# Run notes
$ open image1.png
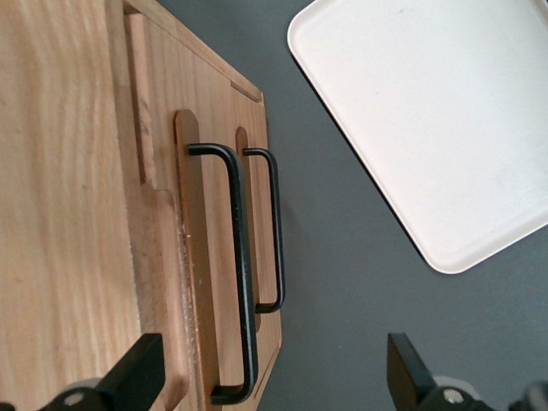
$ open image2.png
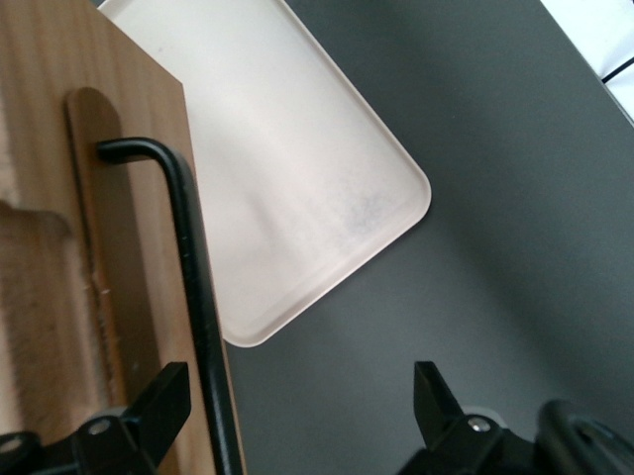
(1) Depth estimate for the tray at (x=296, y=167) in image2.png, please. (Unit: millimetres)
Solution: 394
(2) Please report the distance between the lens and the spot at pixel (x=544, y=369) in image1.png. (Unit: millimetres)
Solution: 461
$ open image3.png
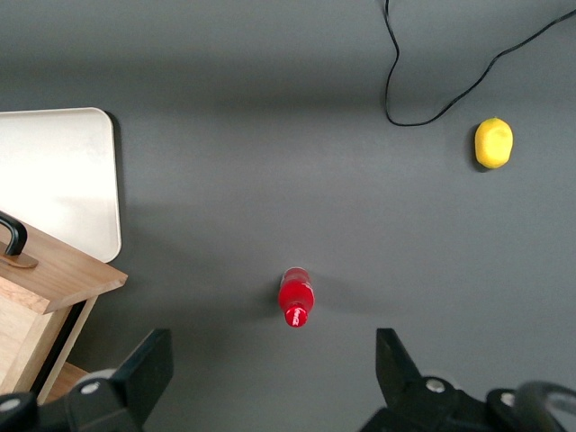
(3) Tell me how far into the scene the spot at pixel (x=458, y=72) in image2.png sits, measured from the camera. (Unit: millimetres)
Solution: 374
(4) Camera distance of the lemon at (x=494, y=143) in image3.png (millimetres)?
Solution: 559
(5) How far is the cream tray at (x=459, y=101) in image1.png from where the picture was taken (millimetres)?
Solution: 447
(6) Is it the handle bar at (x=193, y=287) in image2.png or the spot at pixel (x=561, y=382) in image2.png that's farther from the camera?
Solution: spot at pixel (x=561, y=382) in image2.png
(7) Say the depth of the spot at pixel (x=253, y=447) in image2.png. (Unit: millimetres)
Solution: 418
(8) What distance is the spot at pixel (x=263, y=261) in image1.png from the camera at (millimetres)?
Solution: 442
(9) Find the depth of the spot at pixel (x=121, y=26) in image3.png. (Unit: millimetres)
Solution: 585
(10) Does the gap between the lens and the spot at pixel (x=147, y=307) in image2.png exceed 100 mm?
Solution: yes
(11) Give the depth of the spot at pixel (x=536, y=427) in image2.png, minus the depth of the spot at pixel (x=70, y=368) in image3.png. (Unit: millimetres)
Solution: -215
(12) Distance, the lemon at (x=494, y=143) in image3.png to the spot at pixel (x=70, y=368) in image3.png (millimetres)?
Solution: 817
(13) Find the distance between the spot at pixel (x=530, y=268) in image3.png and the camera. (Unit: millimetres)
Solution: 610
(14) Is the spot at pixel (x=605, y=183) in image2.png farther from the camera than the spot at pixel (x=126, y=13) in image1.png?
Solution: yes
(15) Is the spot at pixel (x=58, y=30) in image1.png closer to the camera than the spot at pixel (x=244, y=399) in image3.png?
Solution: yes
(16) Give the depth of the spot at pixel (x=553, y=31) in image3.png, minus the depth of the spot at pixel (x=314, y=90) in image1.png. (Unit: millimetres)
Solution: 110
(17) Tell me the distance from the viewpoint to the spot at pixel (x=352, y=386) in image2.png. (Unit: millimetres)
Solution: 404
